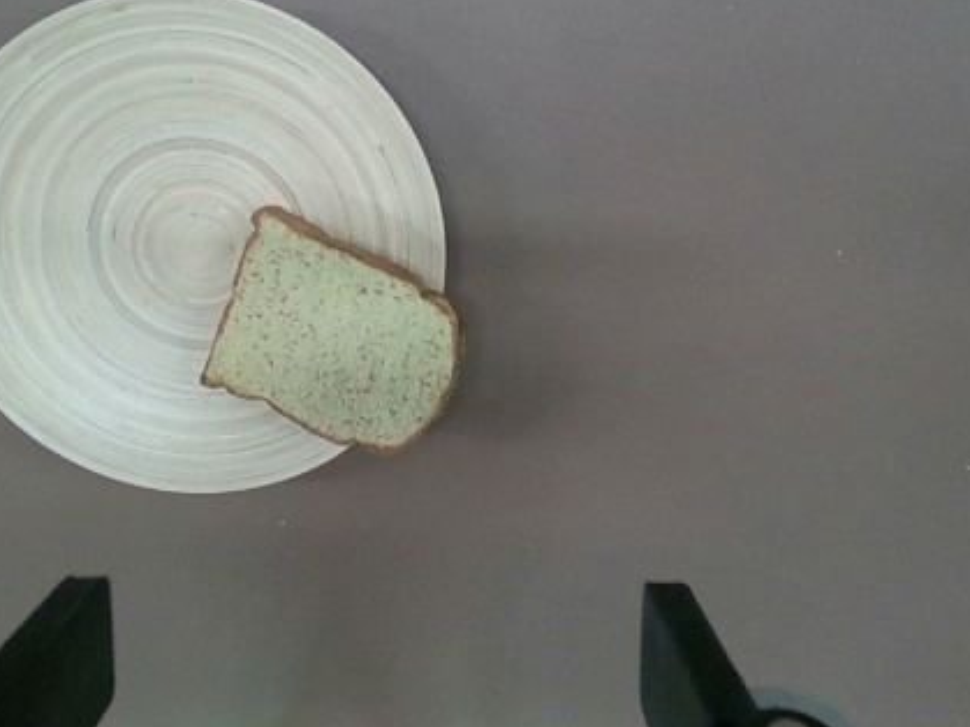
Which direction along each gripper axis, and how far, to get the fingertips on the plate at 103,163? Report lengths in cm.
Should be 18.6 cm left, 8.7 cm up and 36.7 cm forward.
How far is it, along the gripper's heading, from the fingertips to the bread at 329,336? Report lengths in cm.
The bread at 329,336 is 35.2 cm ahead.
What lateral offset separates the bread at 329,336 from the gripper's fingertips? Report lengths in cm.
Approximately 5.2 cm left.
